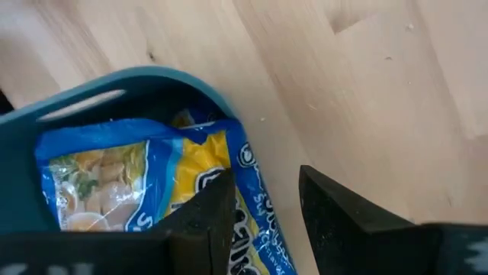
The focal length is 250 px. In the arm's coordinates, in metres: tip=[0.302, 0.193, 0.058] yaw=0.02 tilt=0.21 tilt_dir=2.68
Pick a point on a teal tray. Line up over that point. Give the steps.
Teal tray: at (156, 104)
Where the gripper would land: (277, 143)
Gap right in the image ≈ -0.075 m
Gap up in the image ≈ 0.027 m
Image right, in the arm's axes = (cos(yaw), sin(yaw)) = (cos(0.02), sin(0.02)) = (1.000, 0.020)
Image up, in the arm's axes = (-sin(yaw), cos(yaw)) = (-0.020, 1.000)
Move = gap right × image right + gap up × image up = -0.075 × (1.000, 0.020) + 0.027 × (-0.020, 1.000) = (-0.076, 0.025) m
Target = tip + move = (0.302, 0.193) + (-0.076, 0.025) = (0.226, 0.218) m
Length of the move = √((-0.076)² + 0.025²) = 0.080 m
Lined up to begin with (within 0.02 m)? 0.080 ≥ 0.02, so no
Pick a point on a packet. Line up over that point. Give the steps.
Packet: at (126, 168)
Where the gripper would land: (277, 143)
Gap right in the image ≈ -0.067 m
Gap up in the image ≈ 0.002 m
Image right, in the arm's axes = (cos(yaw), sin(yaw)) = (cos(0.02), sin(0.02)) = (1.000, 0.020)
Image up, in the arm's axes = (-sin(yaw), cos(yaw)) = (-0.020, 1.000)
Move = gap right × image right + gap up × image up = -0.067 × (1.000, 0.020) + 0.002 × (-0.020, 1.000) = (-0.067, 0.001) m
Target = tip + move = (0.302, 0.193) + (-0.067, 0.001) = (0.235, 0.194) m
Length of the move = √((-0.067)² + 0.001²) = 0.067 m
Lined up to begin with (within 0.02 m)? 0.067 ≥ 0.02, so no
